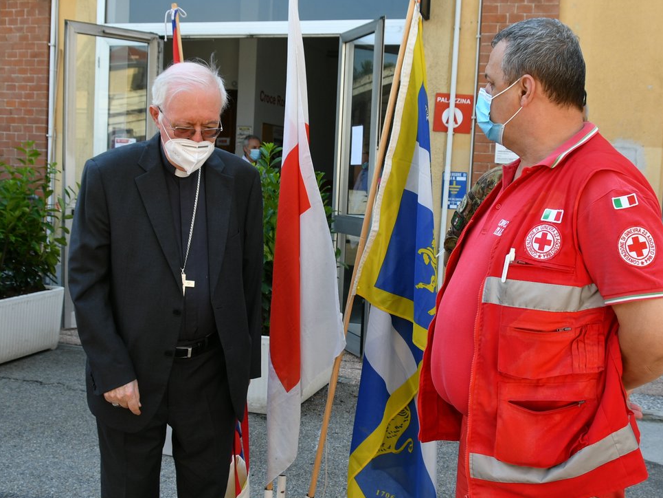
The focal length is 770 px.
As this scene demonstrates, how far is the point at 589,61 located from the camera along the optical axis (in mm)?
6897

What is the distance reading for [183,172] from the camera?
276 centimetres

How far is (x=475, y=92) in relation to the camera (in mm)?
7173

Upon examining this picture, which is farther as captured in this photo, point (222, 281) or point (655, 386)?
point (655, 386)

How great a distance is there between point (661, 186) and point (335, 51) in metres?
6.88

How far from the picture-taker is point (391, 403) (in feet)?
10.5

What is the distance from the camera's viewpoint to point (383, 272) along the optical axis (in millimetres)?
3183

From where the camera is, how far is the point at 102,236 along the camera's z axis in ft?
8.78

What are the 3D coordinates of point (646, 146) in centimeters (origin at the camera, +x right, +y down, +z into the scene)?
(283, -92, 680)

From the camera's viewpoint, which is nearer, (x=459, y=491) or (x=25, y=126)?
(x=459, y=491)

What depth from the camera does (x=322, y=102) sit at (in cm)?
1261

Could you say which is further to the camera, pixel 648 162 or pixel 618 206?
pixel 648 162

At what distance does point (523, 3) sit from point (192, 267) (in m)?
5.30

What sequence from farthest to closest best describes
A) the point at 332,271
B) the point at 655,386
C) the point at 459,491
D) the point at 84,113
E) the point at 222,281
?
the point at 84,113 → the point at 655,386 → the point at 332,271 → the point at 222,281 → the point at 459,491

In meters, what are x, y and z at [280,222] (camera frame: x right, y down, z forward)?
(-0.21, -0.11, 3.18)

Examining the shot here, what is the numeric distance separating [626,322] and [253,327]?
160cm

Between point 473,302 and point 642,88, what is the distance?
5511 millimetres

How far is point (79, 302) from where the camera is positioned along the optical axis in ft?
8.75

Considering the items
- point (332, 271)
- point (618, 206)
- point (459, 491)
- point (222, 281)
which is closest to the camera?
point (618, 206)

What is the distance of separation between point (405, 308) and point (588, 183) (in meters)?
1.45

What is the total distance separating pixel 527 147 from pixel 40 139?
7.32 meters

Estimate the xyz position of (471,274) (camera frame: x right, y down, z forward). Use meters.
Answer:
(0.39, 0.07, 2.10)

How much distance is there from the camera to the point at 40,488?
4.17 meters
